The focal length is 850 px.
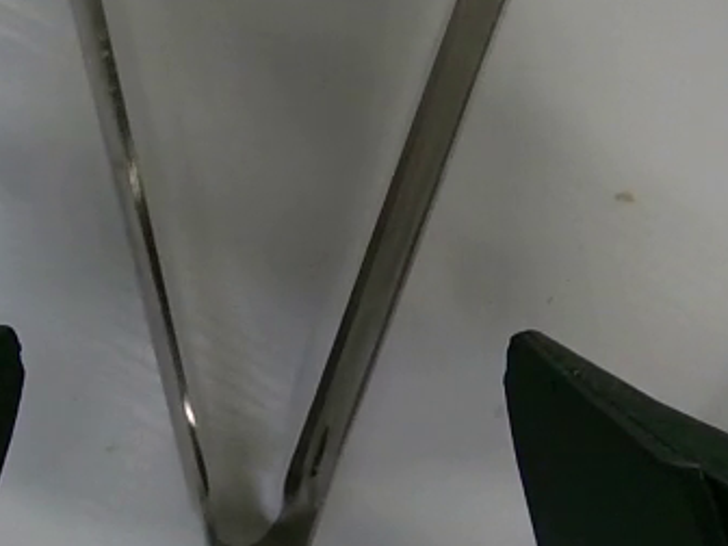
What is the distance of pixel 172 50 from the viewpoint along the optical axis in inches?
6.51

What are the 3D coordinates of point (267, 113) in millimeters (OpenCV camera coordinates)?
(-20, -33, 175)

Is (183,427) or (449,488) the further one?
(449,488)

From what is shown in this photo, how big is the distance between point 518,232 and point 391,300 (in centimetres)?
3.3

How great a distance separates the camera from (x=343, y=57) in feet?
0.569

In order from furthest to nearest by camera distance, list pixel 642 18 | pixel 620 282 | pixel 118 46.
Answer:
pixel 620 282, pixel 642 18, pixel 118 46

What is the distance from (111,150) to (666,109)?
122 millimetres

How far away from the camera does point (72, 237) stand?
17.6 centimetres

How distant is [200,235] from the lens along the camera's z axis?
18.2cm

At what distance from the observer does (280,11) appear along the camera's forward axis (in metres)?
0.167

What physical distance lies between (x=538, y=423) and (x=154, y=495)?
111mm

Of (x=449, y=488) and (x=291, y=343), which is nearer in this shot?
(x=291, y=343)

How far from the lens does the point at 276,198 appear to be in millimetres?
182

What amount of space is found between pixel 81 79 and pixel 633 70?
0.118 metres

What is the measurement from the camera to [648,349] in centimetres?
22.1

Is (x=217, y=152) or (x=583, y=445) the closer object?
(x=583, y=445)

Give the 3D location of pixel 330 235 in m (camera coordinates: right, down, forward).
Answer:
(-0.008, -0.008, 0.189)

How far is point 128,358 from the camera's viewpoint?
0.190 metres

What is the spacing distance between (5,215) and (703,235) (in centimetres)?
16.0

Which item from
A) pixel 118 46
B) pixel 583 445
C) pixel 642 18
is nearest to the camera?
pixel 583 445

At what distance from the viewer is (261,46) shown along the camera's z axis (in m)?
0.169

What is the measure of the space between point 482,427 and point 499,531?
0.035 metres

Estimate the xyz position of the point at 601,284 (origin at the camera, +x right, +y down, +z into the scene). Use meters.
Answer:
(0.057, 0.003, 0.210)
